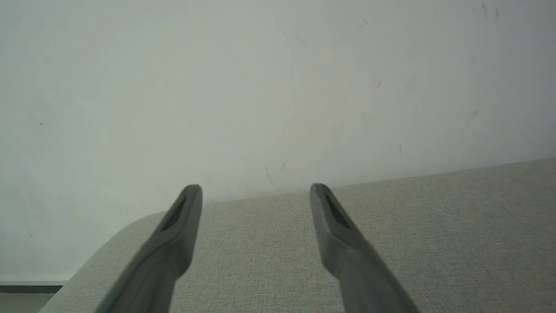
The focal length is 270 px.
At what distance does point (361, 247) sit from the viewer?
0.075 metres

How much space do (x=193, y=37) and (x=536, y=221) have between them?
51.3 cm

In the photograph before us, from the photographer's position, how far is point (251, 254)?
0.327 meters

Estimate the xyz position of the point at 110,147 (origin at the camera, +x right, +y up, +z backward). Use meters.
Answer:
(-0.370, 0.019, -0.582)

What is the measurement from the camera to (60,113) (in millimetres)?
554

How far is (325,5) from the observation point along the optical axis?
0.422m

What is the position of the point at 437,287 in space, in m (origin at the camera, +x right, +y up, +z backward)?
(0.128, -0.106, -0.224)

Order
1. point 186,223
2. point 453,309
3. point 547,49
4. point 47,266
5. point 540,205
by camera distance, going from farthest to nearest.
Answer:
point 47,266, point 547,49, point 540,205, point 453,309, point 186,223

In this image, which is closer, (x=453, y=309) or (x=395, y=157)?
(x=453, y=309)

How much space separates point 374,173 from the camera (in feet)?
1.801

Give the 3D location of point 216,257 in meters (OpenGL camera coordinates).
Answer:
(-0.077, -0.127, -0.340)

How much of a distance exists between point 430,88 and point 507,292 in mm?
348

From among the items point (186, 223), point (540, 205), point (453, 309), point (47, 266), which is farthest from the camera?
point (47, 266)

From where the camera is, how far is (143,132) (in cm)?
55.8

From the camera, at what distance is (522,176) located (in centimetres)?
32.4

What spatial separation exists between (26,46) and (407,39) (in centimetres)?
70.2

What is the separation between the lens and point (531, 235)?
9.59 inches

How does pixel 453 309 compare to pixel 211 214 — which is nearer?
pixel 453 309

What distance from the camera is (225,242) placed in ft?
1.198

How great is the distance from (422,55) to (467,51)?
0.068 meters

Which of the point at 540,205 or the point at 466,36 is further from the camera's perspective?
the point at 466,36

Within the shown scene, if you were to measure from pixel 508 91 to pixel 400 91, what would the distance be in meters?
0.174

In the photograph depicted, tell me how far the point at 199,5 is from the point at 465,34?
1.396 feet
